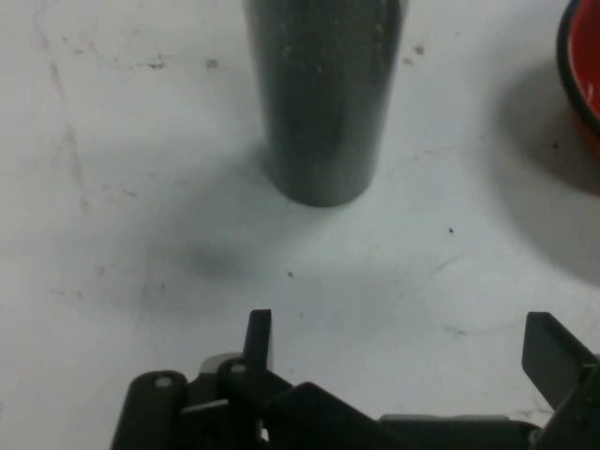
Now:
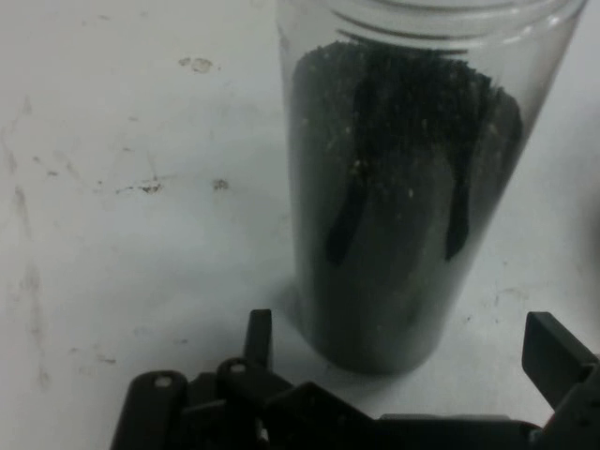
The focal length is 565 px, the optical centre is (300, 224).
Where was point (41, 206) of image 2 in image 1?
[71, 78]
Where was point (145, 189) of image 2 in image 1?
[152, 66]
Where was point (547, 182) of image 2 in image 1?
[472, 67]
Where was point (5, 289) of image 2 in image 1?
[50, 141]
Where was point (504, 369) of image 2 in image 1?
[413, 206]
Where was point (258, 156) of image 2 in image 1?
[242, 40]
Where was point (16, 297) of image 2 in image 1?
[59, 148]
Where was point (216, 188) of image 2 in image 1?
[208, 67]
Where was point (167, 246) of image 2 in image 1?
[170, 112]
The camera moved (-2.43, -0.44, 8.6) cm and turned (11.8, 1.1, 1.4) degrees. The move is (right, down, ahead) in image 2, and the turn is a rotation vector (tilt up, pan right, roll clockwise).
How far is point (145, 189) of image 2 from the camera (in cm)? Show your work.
Same point in image 1: (152, 66)
Lens distortion: small
Corrected for the turn = (152, 66) rotated by (-11.8, -1.1, -1.4) degrees = (143, 189)
Parallax in x = 143 - 145 = -2 px, too small to triangulate
Depth ≈ 29.0 cm
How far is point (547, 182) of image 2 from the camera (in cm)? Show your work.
Same point in image 1: (472, 67)
Lens distortion: small
Corrected for the turn = (472, 67) rotated by (-11.8, -1.1, -1.4) degrees = (452, 184)
Parallax in x = 452 - 547 = -95 px
Pixels from centre = 452 - 300 = 152 px
Depth = (focal length * move right - pixels from centre * move ahead) / parallax = (565 * (-2.43) - 152 * 8.6) / (-95) = (-1372.95 - 1307.2) / (-95) = -2680.15 / (-95) = 28.2 cm
